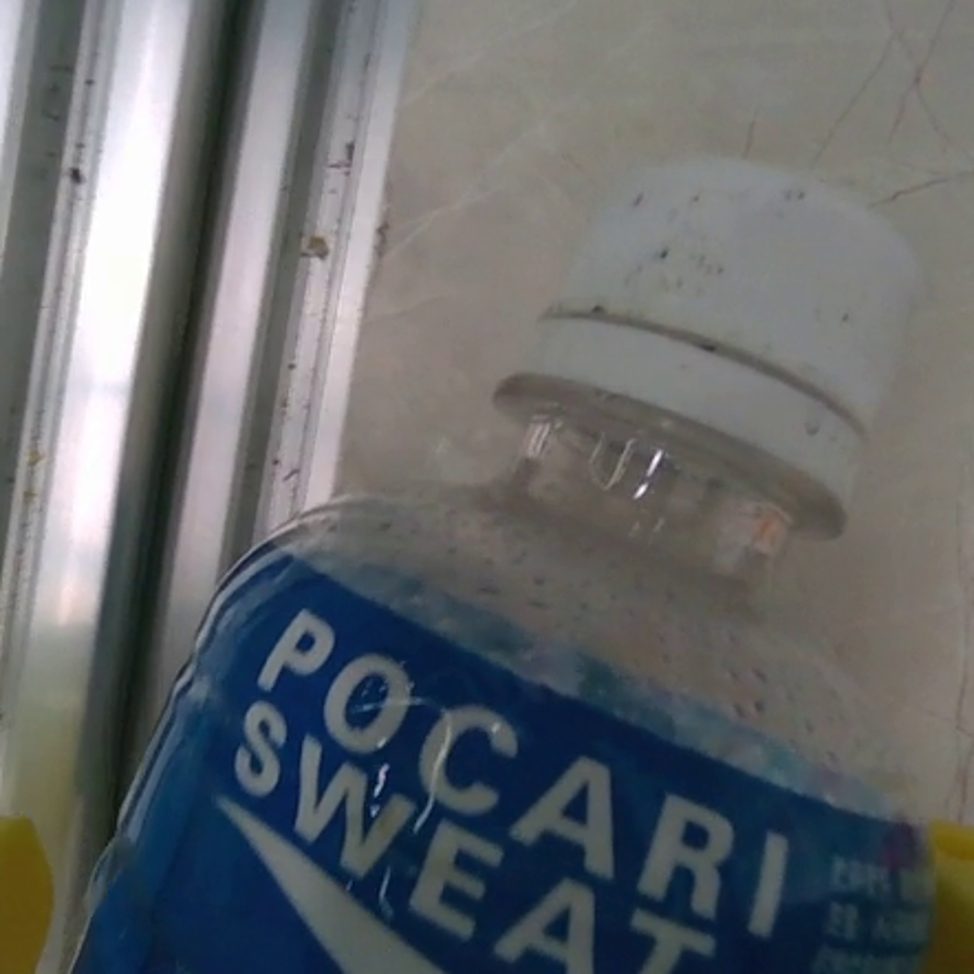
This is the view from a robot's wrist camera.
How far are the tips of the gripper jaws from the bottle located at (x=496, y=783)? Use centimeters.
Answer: 4 centimeters
